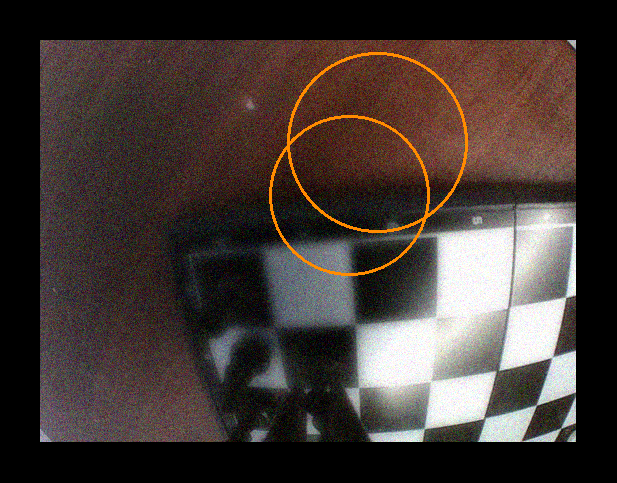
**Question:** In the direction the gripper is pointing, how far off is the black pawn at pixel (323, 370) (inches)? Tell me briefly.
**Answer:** Around 0.5 inches to go.

